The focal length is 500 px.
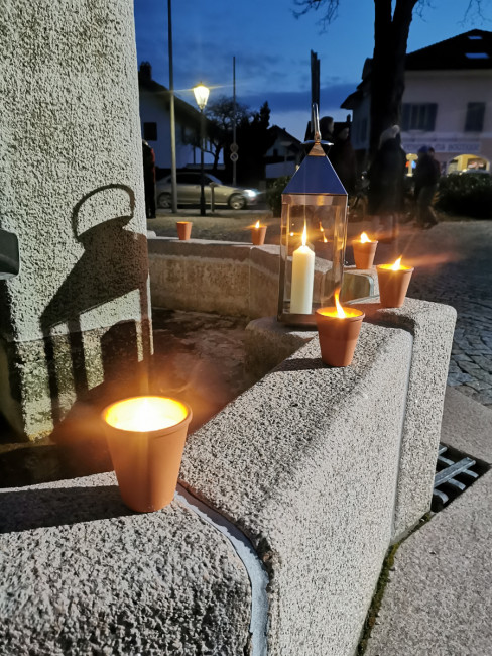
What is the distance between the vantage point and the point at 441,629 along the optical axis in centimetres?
162

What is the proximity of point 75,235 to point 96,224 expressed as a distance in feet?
0.39

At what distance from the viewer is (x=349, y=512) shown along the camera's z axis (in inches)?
50.1

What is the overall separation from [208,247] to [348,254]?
3.03 metres

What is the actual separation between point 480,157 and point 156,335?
111 feet

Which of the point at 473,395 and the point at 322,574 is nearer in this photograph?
the point at 322,574

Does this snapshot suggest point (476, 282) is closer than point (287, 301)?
No

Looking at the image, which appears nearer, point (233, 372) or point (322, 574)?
point (322, 574)

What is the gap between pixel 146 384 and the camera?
283cm

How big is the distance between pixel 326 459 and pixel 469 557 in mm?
1199

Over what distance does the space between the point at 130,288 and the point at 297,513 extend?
1.91 m

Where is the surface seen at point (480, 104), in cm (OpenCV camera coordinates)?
(1410, -1343, 3009)

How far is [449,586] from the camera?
1.78 m

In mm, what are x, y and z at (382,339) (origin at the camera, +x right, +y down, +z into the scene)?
(484, 41, 1771)

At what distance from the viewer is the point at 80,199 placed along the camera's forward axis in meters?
2.31

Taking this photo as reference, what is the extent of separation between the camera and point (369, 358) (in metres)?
1.62

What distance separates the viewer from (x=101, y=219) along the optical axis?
2412 millimetres

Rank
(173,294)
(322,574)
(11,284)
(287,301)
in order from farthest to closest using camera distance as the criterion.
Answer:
(173,294) → (287,301) → (11,284) → (322,574)

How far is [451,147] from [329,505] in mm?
34868

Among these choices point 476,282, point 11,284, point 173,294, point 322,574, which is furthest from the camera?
point 476,282

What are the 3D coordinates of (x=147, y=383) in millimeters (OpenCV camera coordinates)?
(-560, 313, 2852)

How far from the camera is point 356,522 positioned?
4.45 ft

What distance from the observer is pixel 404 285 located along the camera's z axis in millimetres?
2035
